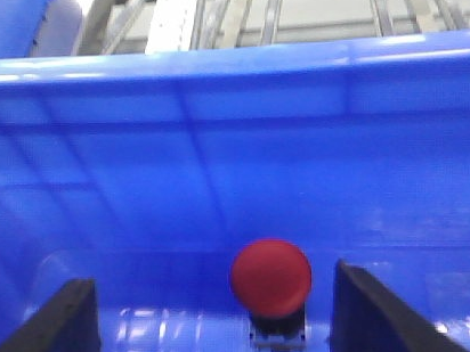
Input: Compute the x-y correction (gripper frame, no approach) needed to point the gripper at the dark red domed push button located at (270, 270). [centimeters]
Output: right 2.8 centimeters; down 6.9 centimeters
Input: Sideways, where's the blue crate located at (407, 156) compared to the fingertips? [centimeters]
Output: right 9.0 centimeters
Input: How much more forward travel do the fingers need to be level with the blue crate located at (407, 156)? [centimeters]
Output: approx. 14.5 centimeters
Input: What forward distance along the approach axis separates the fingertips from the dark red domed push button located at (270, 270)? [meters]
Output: approx. 0.130 meters
